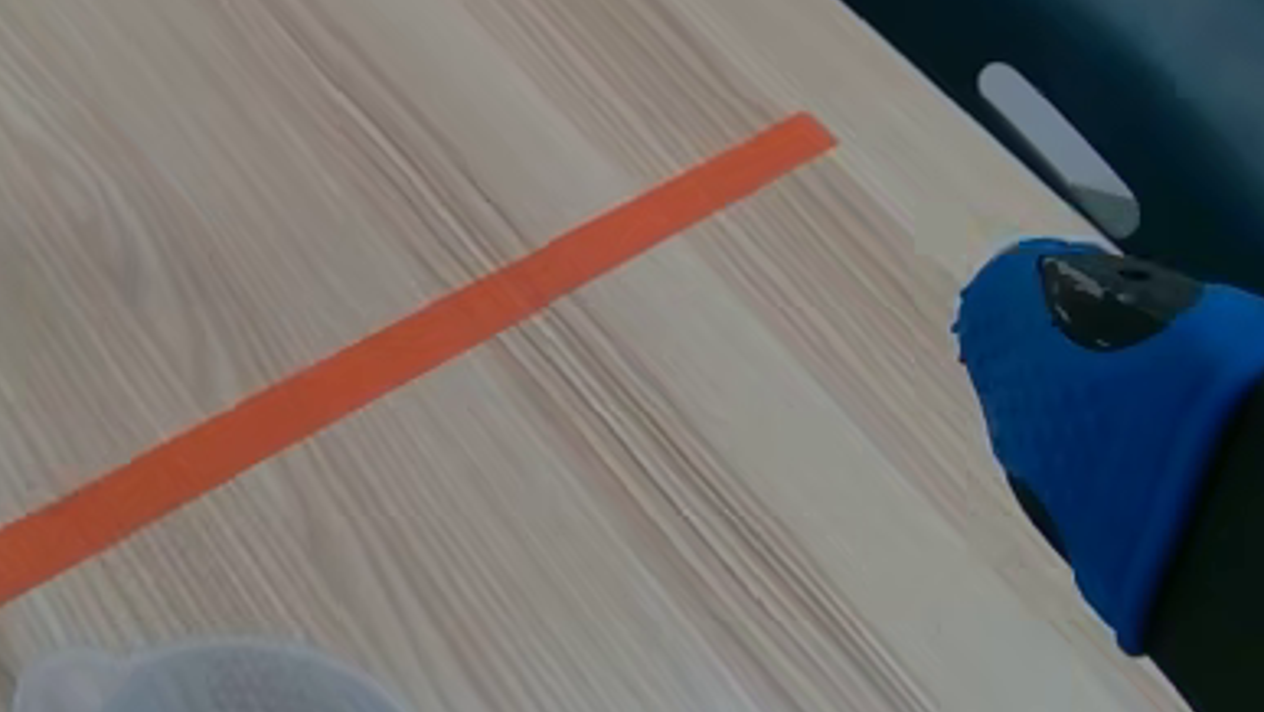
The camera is 0.346 metres above the table.
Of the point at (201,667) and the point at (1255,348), the point at (201,667) is lower.
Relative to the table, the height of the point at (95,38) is 0.000 metres.
